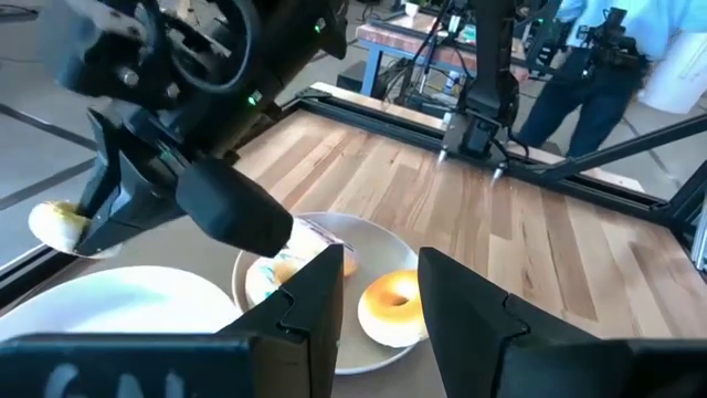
(1) Check whether the white-frosted donut seen at x=391, y=318 lies right of the TCP.
Solution: yes
(2) left or right to line up w/ the small white plate seen at x=144, y=299? Answer in a sentence.
Solution: With the gripper as reference, the small white plate seen at x=144, y=299 sits to the left.
(3) Along the approach axis only, how far from the fingertips to the small white plate seen at x=144, y=299? Answer in a sentence.
Solution: The axial distance from the jaws to the small white plate seen at x=144, y=299 is 18.1 centimeters.
(4) How far is it, along the gripper's heading, from the fingertips to the white-frosted donut seen at x=391, y=318? Answer in a sentence.
Solution: The remaining forward travel before the fingers are even with the white-frosted donut seen at x=391, y=318 is 16.2 centimeters.
